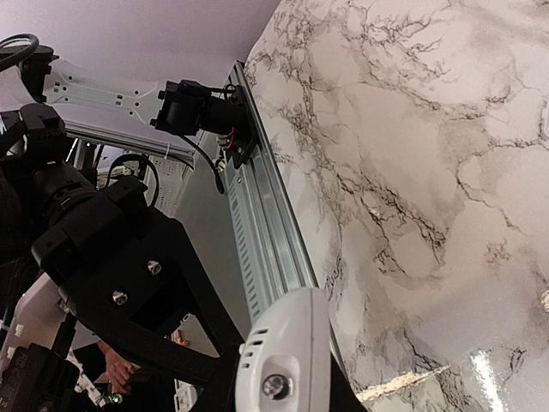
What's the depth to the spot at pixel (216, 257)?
approx. 49.4 centimetres
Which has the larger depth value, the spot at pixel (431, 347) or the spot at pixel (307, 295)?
the spot at pixel (431, 347)
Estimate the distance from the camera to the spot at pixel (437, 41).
approx. 18.1 centimetres
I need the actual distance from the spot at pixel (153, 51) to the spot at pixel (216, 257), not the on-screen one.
approx. 46.3 centimetres
